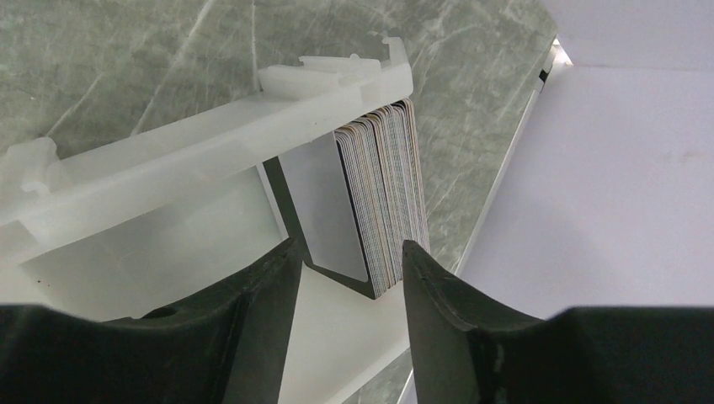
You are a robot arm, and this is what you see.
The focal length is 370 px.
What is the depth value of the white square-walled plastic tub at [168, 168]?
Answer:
Around 8.4 cm.
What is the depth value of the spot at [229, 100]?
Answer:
Around 16.1 cm.
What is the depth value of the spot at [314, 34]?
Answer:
Around 17.4 cm.
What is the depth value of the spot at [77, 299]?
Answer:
Around 14.8 cm.
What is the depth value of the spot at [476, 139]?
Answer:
Around 27.2 cm.
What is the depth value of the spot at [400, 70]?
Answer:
Around 11.0 cm.
